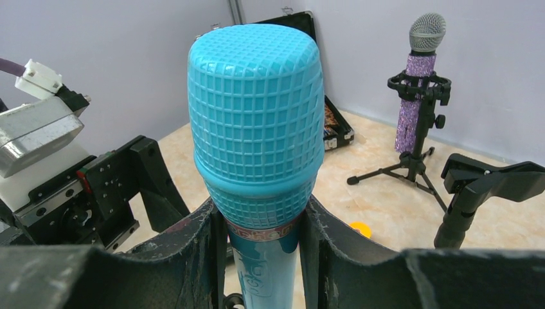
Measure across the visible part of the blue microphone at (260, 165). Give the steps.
True size ≈ 3.9 cm
Edge pixels: (197, 168), (321, 164)
Size in pixels = √((321 - 197)² + (168 - 164)²) = 124 px
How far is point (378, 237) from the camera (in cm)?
45.5
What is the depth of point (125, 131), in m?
0.77
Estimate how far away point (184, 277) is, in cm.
5.9
